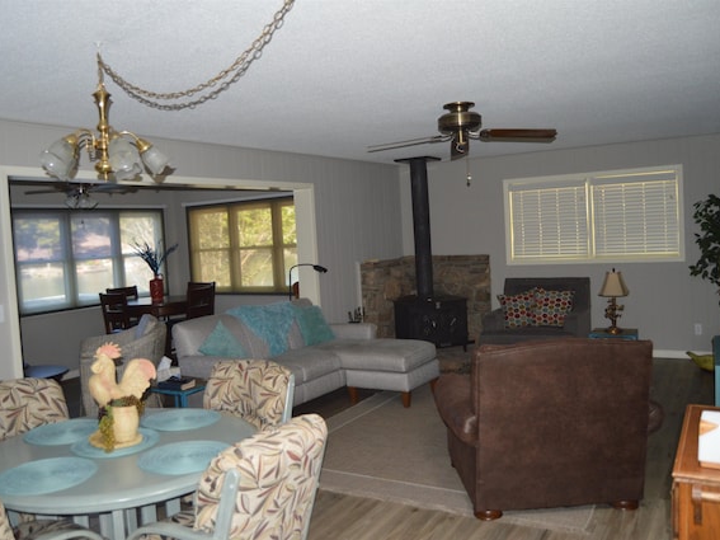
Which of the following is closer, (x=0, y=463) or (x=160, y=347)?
(x=0, y=463)

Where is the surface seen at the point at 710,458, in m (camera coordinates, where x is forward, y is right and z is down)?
(1.90, 1.00, 0.53)

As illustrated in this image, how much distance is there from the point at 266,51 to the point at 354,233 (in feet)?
15.7

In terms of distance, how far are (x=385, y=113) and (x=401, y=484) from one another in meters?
2.48

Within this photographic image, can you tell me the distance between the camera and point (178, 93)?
3.67 m

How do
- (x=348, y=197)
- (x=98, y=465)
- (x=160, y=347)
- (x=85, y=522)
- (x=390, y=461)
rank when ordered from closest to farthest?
(x=98, y=465) < (x=85, y=522) < (x=390, y=461) < (x=160, y=347) < (x=348, y=197)

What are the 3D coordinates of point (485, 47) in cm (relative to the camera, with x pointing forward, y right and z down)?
(307, 58, -103)

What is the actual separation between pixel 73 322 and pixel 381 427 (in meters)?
4.75

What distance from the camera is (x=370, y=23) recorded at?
103 inches

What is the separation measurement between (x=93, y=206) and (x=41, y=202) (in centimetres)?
72

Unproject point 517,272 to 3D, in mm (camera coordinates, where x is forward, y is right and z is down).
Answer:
(7963, 1891, 31)

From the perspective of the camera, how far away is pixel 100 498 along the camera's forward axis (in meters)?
2.17

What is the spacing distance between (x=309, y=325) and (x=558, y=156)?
3.57 meters

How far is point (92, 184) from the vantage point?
269 inches

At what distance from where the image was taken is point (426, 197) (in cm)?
749

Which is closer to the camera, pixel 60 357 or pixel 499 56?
pixel 499 56

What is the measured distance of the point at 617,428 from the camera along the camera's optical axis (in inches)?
131

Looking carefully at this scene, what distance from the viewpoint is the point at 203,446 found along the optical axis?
2.61 m

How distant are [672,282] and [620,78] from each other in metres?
3.92

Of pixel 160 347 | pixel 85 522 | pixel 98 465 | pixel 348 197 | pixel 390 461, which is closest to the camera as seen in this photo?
pixel 98 465

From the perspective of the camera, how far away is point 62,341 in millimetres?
7881

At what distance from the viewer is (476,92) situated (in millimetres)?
4059

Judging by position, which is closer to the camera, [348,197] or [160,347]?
[160,347]
